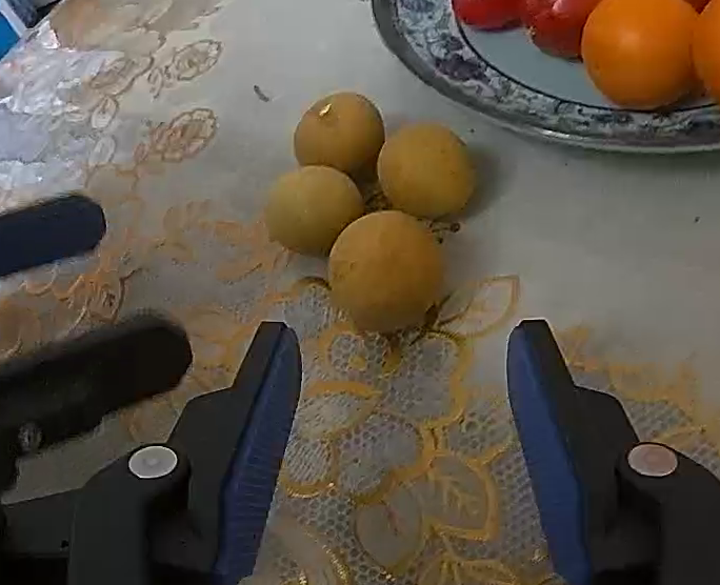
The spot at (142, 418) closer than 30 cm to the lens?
yes
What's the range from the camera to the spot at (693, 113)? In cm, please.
14.7 cm
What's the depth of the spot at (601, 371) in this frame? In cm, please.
13.1 cm
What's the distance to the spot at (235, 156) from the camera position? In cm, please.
20.1 cm
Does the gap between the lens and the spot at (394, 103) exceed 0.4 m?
no
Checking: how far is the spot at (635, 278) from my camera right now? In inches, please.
5.5 in
